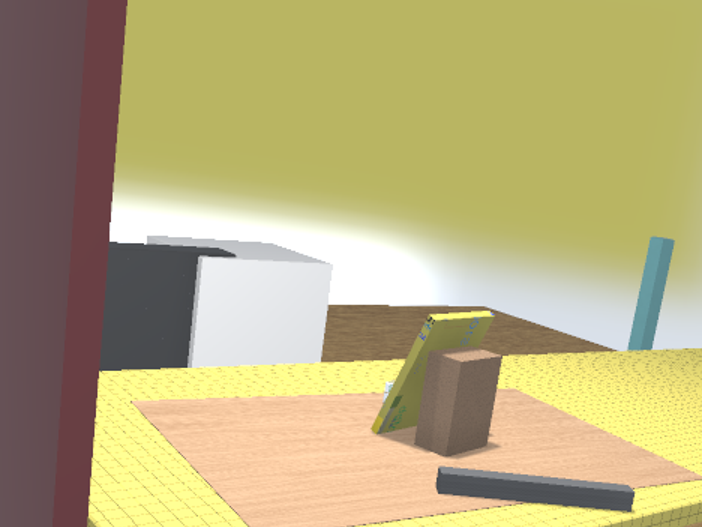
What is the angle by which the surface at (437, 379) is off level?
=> 90 deg
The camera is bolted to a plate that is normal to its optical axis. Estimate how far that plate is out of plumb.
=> 7 deg
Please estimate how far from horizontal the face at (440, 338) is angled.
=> 69 deg
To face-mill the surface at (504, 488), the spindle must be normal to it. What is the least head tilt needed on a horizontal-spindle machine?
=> 1 deg
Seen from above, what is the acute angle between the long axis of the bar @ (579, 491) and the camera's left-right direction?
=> 2 deg
